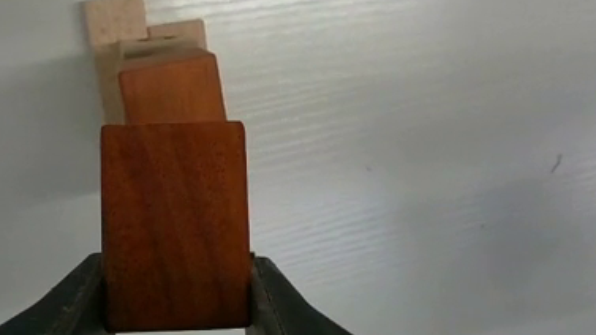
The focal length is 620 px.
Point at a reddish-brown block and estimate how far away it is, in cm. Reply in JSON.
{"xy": [176, 176], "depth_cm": 12.9}
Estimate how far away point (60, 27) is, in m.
0.270
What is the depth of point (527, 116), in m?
0.317
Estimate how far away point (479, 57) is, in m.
0.304
